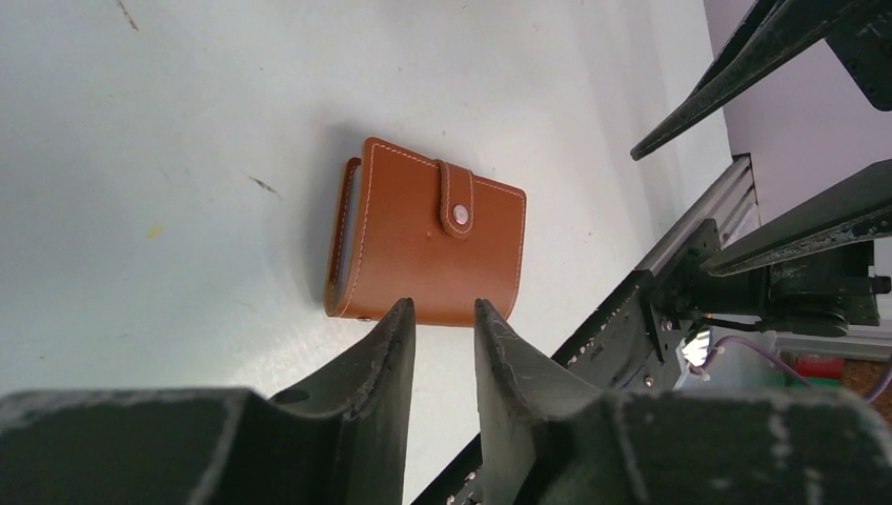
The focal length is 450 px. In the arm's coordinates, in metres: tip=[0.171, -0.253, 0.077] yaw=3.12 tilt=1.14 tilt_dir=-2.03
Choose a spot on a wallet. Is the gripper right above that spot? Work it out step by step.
Wallet: pixel (428, 220)
Where the gripper would land: (359, 305)
Offset right in the image ≈ 0.033 m
Offset up in the image ≈ 0.039 m
Image right, in the arm's axes = (cos(yaw), sin(yaw)) = (cos(3.12), sin(3.12)) = (-1.000, 0.022)
Image up, in the arm's axes = (-sin(yaw), cos(yaw)) = (-0.022, -1.000)
Move = offset right * image right + offset up * image up = 0.033 * (-1.000, 0.022) + 0.039 * (-0.022, -1.000) = (-0.034, -0.038) m
Target = tip + move = (0.171, -0.253) + (-0.034, -0.038) = (0.137, -0.291) m
Length of the move = sqrt((-0.034)^2 + (-0.038)^2) = 0.051 m
Lined up (within 0.02 m)? 0.051 >= 0.02, so no
